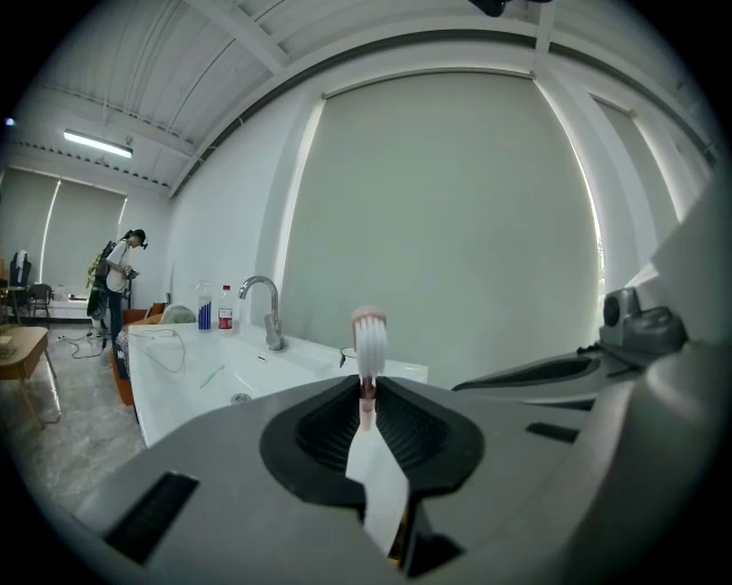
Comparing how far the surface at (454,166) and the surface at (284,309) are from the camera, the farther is the surface at (284,309).
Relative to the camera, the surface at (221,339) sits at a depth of 606 mm.
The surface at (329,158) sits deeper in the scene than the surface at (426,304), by 204 mm.
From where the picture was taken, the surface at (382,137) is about 748 mm away.
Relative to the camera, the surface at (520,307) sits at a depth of 521 mm.
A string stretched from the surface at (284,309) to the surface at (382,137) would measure 1070 mm.
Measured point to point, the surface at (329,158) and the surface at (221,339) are 1100 mm apart.
